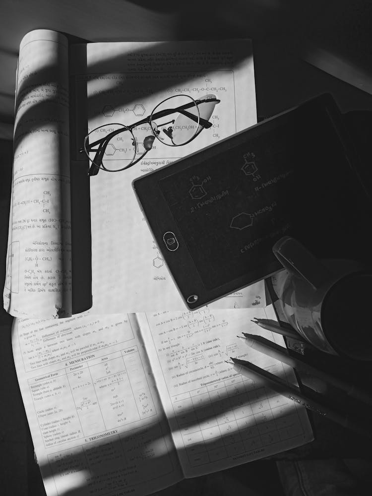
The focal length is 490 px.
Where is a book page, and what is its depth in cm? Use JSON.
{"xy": [41, 182], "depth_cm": 46.9}
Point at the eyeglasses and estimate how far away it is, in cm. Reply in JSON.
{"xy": [160, 127], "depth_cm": 49.9}
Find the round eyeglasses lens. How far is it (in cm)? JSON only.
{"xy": [113, 147], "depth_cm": 49.9}
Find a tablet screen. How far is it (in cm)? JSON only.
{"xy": [264, 200], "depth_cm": 44.0}
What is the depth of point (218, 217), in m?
0.439
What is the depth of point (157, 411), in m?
0.528
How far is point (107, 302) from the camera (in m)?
0.497
